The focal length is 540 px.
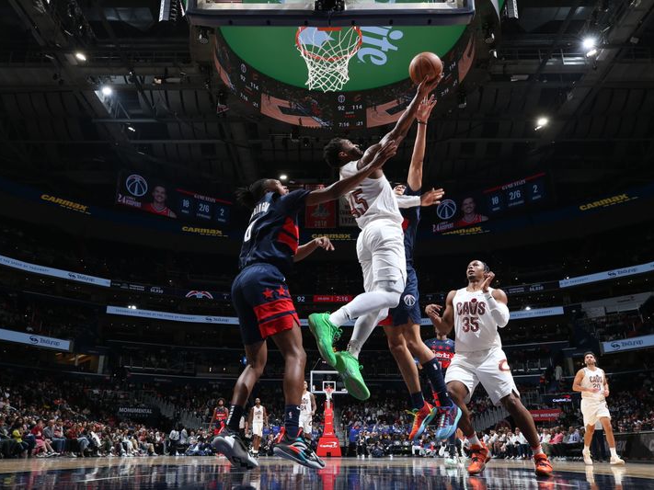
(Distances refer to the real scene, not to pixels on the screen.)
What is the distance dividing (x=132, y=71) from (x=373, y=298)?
14763mm

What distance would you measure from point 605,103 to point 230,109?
574 inches

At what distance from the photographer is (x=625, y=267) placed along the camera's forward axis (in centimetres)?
2681

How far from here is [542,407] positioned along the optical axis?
79.8 feet

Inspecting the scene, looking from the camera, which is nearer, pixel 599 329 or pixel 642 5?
pixel 642 5

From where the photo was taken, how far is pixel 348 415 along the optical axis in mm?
26863

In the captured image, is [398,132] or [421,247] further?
[421,247]

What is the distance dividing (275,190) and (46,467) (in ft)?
14.9

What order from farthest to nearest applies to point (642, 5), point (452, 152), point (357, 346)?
point (452, 152), point (642, 5), point (357, 346)

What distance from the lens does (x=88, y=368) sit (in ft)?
104

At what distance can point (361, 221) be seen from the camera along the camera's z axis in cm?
504

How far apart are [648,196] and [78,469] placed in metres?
28.1

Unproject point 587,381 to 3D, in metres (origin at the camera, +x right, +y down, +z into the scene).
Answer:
(4.59, 2.42, 9.62)

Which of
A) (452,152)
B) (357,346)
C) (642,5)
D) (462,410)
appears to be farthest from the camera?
(452,152)

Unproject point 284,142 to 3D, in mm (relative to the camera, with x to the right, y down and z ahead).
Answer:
(-1752, -4259, 22336)

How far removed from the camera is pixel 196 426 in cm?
2624

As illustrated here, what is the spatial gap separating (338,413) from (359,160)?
83.5 ft

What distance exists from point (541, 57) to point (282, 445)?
52.7 ft

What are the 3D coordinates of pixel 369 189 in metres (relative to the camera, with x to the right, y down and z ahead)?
(0.39, -0.50, 4.94)

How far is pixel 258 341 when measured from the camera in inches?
171

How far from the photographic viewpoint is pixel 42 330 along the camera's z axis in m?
26.3

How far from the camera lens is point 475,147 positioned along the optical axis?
2515 cm
